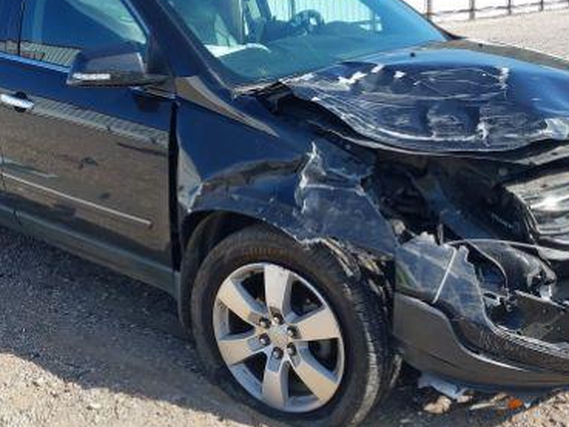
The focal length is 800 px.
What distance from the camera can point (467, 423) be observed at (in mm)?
3272

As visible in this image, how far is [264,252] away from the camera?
307 cm

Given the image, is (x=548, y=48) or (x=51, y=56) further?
(x=548, y=48)

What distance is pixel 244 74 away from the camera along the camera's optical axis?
3372mm

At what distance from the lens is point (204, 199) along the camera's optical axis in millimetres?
3212

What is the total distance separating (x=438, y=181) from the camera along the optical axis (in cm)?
296

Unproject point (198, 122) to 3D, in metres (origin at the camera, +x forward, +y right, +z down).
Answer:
(3.27, -0.36, -0.37)

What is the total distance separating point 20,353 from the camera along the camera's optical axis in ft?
12.7

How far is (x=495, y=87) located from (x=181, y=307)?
5.32 ft

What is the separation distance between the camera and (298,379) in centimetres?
332

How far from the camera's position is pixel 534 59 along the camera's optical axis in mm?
3868

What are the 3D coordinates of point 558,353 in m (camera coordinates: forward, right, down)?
(2.78, 0.94, 0.48)

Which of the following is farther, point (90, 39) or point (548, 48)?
point (548, 48)

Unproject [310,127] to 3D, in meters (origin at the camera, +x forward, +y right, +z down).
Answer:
(3.05, 0.10, -0.33)

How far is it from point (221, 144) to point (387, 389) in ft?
3.78

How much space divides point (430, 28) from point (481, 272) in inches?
83.3

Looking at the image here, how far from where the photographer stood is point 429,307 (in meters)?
2.76

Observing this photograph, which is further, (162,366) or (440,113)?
(162,366)

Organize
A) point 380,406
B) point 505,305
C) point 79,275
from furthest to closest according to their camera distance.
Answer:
point 79,275
point 380,406
point 505,305

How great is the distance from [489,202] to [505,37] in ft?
59.6

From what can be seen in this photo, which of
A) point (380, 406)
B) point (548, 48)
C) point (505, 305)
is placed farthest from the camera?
point (548, 48)

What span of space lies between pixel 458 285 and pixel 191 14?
172 cm

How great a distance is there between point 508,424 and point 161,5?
90.3 inches
